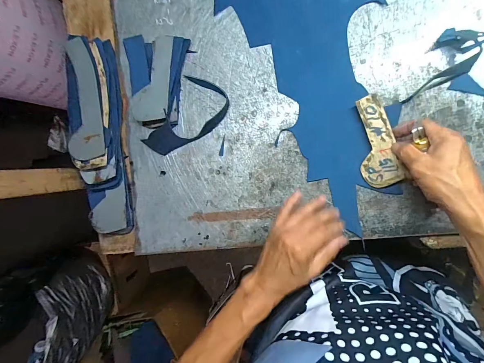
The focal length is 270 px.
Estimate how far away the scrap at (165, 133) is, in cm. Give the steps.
Edges: (211, 82), (162, 155)
Real size ≈ 14.5 cm
Apparent size = √((211 − 162)² + (155 − 82)²) = 88 px
Depth = focal length × real size ÷ apparent size = 270 × 14.5 ÷ 88 = 44.5 cm
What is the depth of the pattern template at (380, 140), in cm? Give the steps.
Edges: (358, 100), (389, 186)
Real size ≈ 13.3 cm
Apparent size = √((389 − 358)² + (186 − 100)²) = 91 px
Depth = focal length × real size ÷ apparent size = 270 × 13.3 ÷ 91 = 39.5 cm
